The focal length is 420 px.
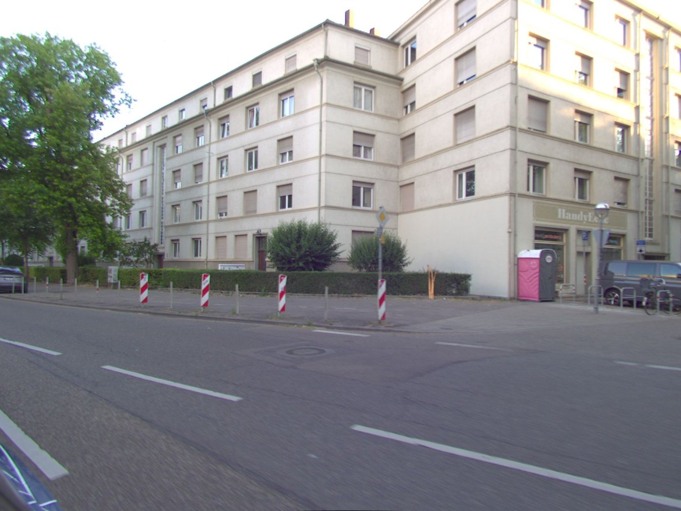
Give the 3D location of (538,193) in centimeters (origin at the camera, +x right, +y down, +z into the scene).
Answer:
(972, -298, 2064)

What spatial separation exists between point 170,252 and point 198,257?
4578 millimetres

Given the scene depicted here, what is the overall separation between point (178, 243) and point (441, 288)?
26540mm

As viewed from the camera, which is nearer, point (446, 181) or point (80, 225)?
point (446, 181)

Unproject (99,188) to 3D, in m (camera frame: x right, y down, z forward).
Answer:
(-17.07, -4.61, 30.56)

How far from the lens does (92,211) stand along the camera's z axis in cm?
2999

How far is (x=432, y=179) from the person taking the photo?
24339mm

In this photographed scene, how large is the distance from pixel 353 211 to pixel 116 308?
1457 cm

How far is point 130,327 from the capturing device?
34.8ft

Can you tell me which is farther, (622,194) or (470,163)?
(622,194)

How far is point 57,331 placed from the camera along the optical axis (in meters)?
9.79

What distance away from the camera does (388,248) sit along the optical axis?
19.8 meters

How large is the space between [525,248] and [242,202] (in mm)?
19475

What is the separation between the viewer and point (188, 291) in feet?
71.1

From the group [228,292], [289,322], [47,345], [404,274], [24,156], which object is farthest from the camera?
[24,156]

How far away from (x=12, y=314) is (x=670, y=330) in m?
18.7

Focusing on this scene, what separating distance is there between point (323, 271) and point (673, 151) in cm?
2401

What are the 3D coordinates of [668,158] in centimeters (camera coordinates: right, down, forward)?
(2031, -583, 2577)

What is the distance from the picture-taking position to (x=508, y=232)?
1938cm

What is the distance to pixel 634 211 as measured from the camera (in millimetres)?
24010

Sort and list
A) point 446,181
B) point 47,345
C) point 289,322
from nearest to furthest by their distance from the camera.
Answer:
point 47,345
point 289,322
point 446,181

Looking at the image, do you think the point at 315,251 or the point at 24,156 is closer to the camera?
the point at 315,251

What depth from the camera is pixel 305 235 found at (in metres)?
21.0
